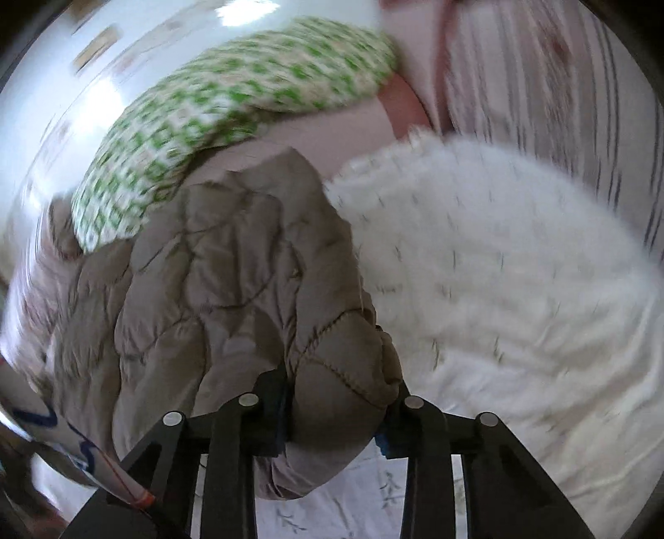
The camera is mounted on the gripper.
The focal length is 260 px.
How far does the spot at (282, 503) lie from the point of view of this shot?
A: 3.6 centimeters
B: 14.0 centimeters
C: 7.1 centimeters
B
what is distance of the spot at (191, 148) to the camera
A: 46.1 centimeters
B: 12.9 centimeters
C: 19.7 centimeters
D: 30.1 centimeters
D
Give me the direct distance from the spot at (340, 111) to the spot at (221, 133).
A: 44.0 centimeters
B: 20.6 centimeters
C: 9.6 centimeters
B
